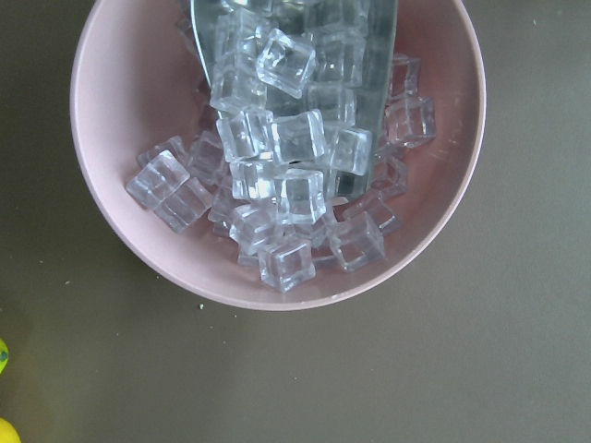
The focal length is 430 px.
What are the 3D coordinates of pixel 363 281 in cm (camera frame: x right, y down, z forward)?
(3.3, 3.0, 21.1)

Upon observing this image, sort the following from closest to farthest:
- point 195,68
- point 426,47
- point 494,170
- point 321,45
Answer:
point 321,45 < point 426,47 < point 195,68 < point 494,170

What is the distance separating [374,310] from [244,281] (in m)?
0.11

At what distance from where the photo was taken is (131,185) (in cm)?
23.7

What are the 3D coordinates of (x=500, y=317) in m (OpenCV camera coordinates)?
(0.144, 0.069, 0.302)

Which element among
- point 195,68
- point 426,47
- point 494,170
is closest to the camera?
point 426,47

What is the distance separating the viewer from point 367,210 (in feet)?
0.77

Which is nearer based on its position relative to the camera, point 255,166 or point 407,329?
point 255,166

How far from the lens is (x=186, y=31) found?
253 mm

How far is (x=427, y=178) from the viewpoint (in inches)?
9.66

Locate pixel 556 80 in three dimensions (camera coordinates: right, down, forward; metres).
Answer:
(0.182, -0.098, 0.298)

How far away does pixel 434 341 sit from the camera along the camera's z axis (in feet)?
1.00

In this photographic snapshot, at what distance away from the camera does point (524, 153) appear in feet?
0.98

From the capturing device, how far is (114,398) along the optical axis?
1.024 ft

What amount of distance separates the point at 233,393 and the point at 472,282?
0.620 feet

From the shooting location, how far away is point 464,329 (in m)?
0.30

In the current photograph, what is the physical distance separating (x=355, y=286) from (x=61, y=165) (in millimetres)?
235

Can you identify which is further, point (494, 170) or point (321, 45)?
point (494, 170)

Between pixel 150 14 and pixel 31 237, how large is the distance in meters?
0.19

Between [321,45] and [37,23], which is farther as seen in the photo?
[37,23]

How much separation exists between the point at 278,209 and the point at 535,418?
0.25m

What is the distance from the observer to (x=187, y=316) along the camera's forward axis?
1.016 ft

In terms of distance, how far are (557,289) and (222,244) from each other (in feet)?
0.77
